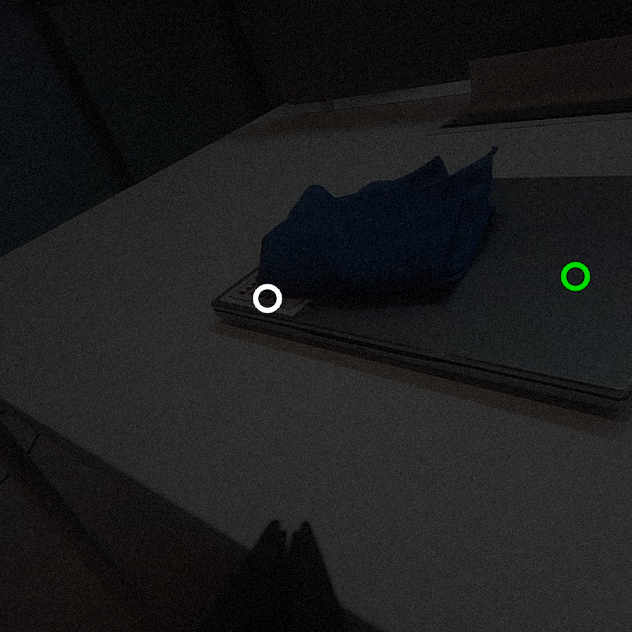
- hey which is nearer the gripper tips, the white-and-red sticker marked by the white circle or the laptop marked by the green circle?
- The laptop
